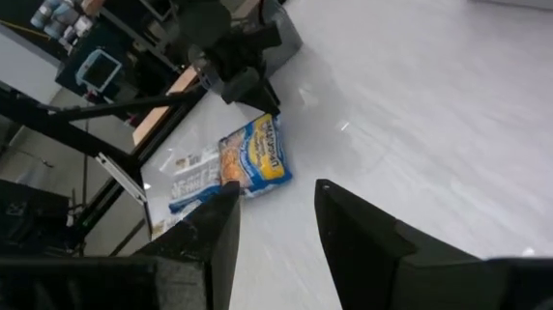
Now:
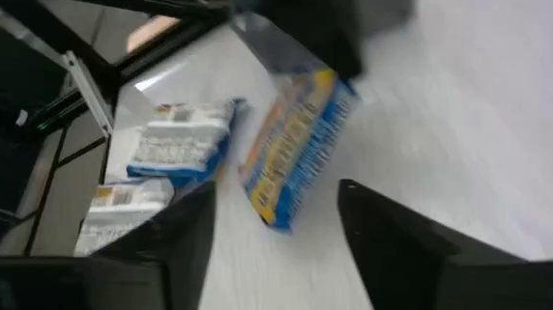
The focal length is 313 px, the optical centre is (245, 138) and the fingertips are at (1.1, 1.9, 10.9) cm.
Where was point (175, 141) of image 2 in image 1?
[195, 176]
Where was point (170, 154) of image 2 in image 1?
[195, 184]
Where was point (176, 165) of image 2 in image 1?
[201, 189]
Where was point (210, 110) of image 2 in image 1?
[211, 149]
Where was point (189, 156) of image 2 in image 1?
[208, 180]
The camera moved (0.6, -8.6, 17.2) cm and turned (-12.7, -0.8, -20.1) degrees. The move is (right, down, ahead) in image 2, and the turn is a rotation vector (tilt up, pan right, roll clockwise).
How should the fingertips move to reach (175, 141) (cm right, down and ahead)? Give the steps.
In image 1: (195, 176)
Lens distortion: small
With the camera's turn undone = (195, 176) rotated by (12.7, 0.8, 20.1) degrees = (201, 89)
Disparity in y = 89 - 141 = -52 px
Pixels from centre = 89 - 138 = -49 px
Depth = (focal length * move down - pixels from centre * move ahead) / disparity = (313 * (-8.6) - (-49) * 17.2) / (-52) = (-2691.8 - (-842.8)) / (-52) = -1849 / (-52) = 35.6 cm
Right of the camera = (x - centre x) * depth / focal length = (175 - 245) * 35.6 / 313 = -8.0 cm
Down from the camera = (y - centre y) * depth / focal length = (141 - 138) * 35.6 / 313 = 0.3 cm
Offset = (right, down, depth) - fingertips = (-8.0, 0.3, 35.6) - (1.1, 1.9, 10.9) = (-9.1, -1.6, 24.7) cm
Between the fingers? no
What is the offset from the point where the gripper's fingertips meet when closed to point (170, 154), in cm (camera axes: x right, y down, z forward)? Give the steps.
In image 1: (195, 184)
Lens distortion: small
With the camera's turn undone = (195, 184) rotated by (12.7, 0.8, 20.1) degrees = (199, 96)
Disparity in y = 96 - 154 = -58 px
Pixels from centre = 96 - 138 = -42 px
Depth = (focal length * move down - pixels from centre * move ahead) / disparity = (313 * (-8.6) - (-42) * 17.2) / (-58) = (-2691.8 - (-722.4)) / (-58) = -1969.4 / (-58) = 34.0 cm
Right of the camera = (x - centre x) * depth / focal length = (170 - 245) * 34.0 / 313 = -8.1 cm
Down from the camera = (y - centre y) * depth / focal length = (154 - 138) * 34.0 / 313 = 1.7 cm
Offset = (right, down, depth) - fingertips = (-8.1, 1.7, 34.0) - (1.1, 1.9, 10.9) = (-9.2, -0.2, 23.1) cm
Between the fingers? no
